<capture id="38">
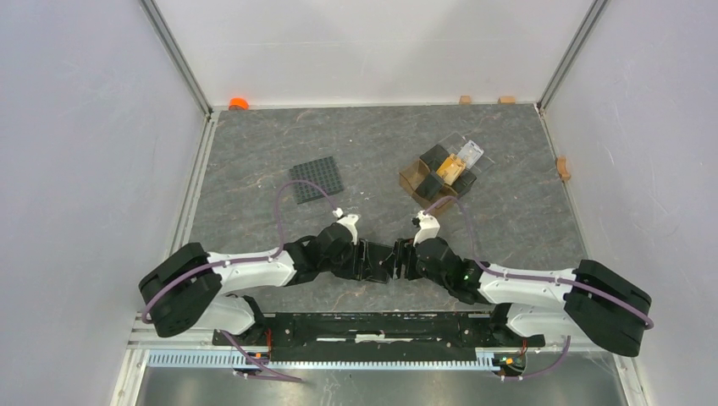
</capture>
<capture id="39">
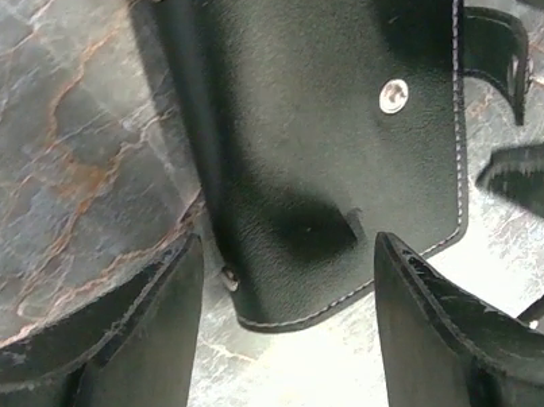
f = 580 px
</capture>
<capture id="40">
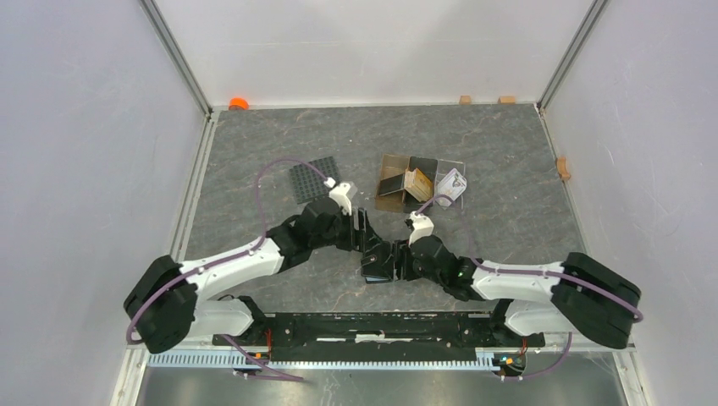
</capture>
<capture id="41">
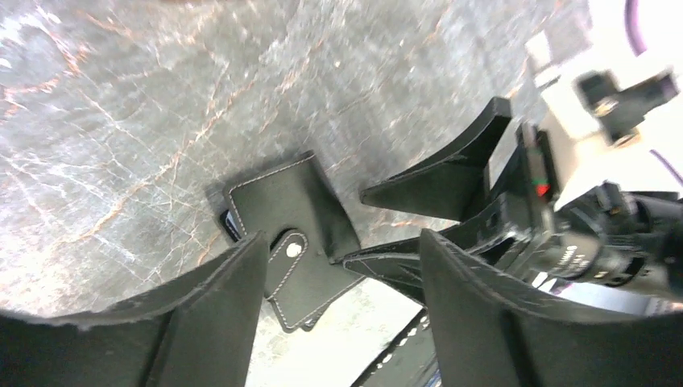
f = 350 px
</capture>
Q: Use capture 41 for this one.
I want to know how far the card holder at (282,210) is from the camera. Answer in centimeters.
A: 22.1
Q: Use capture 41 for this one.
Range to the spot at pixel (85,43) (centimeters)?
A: 17.8
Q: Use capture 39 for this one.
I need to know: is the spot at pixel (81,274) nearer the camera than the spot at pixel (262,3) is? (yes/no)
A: No
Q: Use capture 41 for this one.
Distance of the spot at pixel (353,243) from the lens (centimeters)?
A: 25.5
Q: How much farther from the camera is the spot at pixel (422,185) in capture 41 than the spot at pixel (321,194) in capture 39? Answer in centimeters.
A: 10.4
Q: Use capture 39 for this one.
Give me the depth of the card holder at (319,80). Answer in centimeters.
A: 13.3
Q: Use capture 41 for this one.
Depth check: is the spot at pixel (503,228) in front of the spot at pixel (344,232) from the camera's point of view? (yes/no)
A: Yes
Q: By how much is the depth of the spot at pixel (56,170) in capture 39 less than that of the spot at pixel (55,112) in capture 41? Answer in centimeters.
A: 3.9
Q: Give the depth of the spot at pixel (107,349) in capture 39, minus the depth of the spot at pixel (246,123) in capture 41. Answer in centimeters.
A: -14.5
